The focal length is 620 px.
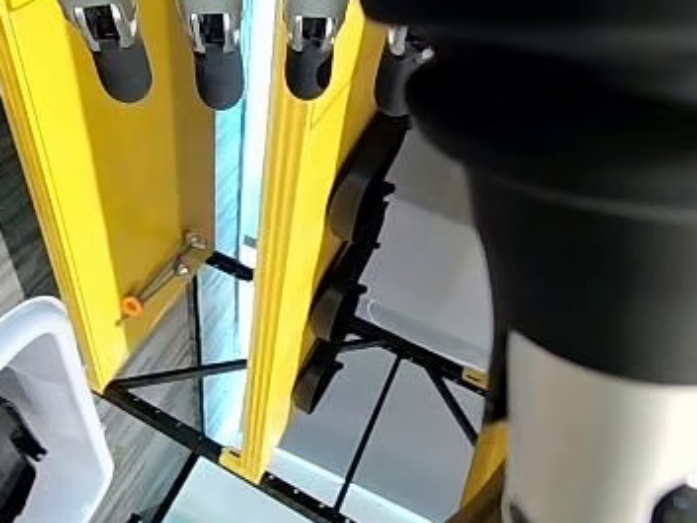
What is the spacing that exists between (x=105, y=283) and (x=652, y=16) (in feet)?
2.79

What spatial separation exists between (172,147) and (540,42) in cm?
84.7

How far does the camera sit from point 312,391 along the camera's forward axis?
83.9 cm

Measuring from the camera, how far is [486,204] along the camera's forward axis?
0.222 feet

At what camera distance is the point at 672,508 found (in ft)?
0.24

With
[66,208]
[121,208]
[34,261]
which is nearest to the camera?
[66,208]

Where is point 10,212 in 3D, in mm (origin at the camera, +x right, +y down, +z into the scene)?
(-479, -69, 818)

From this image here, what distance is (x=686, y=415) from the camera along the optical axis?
0.07 meters

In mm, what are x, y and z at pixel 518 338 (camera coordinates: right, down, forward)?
(18, 8, 73)

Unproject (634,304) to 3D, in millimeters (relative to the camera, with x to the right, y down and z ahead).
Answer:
(26, 4, 62)

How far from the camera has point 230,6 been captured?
0.542ft

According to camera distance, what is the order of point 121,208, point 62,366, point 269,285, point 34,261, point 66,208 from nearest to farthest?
point 62,366 → point 269,285 → point 66,208 → point 121,208 → point 34,261

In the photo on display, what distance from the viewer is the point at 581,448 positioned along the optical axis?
74mm

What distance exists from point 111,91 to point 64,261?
2.035 feet

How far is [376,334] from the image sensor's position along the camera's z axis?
1075 mm

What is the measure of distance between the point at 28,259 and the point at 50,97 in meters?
0.40

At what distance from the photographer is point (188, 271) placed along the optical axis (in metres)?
1.00

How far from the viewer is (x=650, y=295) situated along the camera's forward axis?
0.200ft

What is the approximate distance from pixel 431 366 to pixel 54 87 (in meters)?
0.74

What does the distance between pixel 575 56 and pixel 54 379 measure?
1.597ft

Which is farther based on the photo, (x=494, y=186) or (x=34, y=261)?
(x=34, y=261)

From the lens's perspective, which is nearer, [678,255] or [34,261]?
[678,255]

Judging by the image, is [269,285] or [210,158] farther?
[210,158]
